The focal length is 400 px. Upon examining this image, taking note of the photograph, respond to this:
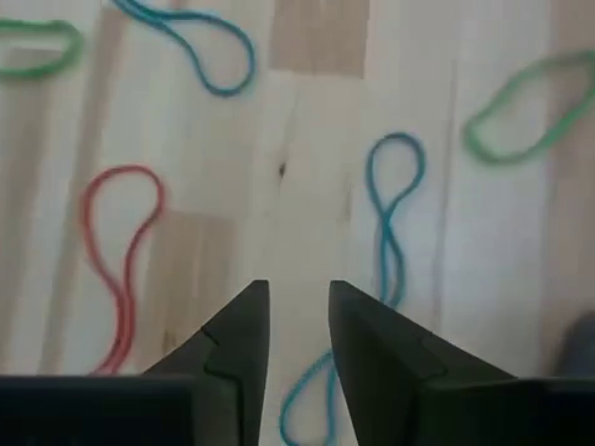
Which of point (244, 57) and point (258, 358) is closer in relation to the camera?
point (258, 358)

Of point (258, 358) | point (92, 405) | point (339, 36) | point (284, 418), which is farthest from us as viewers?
point (339, 36)

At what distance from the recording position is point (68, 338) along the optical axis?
0.174 metres

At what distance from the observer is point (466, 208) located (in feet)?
0.626

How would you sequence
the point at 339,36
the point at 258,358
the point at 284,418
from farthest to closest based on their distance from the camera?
the point at 339,36 → the point at 284,418 → the point at 258,358

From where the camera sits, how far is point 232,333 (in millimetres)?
72

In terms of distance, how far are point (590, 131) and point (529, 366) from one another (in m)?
0.111

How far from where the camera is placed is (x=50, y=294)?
17.6 centimetres

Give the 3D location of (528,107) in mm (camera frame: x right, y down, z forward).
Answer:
(107, -54, 198)

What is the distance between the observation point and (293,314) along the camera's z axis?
181 millimetres

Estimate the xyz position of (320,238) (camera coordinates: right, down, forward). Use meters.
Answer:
(0.010, 0.007, 0.186)

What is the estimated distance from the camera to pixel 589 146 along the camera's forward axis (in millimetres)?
197

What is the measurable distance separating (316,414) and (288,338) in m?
0.035

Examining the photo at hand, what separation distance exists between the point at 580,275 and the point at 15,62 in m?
0.285

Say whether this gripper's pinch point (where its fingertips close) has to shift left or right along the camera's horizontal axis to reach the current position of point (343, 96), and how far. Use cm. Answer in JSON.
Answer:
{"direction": "right", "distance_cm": 2.1}

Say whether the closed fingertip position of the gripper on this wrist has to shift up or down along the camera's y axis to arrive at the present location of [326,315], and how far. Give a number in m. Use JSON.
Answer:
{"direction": "down", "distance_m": 0.022}

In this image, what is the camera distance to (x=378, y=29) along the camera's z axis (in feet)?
0.655

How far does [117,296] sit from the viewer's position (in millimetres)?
178

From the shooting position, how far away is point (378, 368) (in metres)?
0.074

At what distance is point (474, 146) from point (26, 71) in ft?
0.720

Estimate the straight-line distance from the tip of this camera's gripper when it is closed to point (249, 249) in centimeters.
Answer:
7.8

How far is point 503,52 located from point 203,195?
0.158m

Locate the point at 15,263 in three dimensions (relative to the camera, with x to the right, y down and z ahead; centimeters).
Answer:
(-13.2, 1.9, 17.7)

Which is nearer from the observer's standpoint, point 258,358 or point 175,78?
point 258,358

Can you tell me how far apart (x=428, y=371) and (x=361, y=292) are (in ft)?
0.120

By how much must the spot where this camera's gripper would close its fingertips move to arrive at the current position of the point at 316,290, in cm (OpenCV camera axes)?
(0.8, 1.1, 7.4)

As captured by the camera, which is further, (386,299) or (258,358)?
(386,299)
